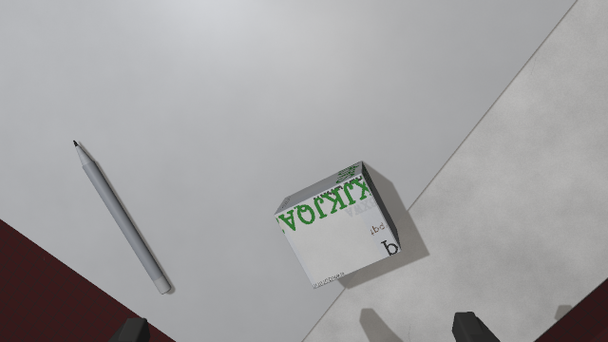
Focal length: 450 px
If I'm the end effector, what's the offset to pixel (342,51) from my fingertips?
2.9 cm right, 6.4 cm up and 17.7 cm forward in the gripper frame.
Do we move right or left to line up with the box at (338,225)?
I'd say right.
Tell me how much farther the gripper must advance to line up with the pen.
16.4 cm ahead.
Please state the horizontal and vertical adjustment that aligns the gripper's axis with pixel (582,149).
That's 18.3 cm right and 0.7 cm up.
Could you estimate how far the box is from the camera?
Looks like 27.2 cm.
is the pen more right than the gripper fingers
No.
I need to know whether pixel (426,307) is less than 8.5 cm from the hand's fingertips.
No.
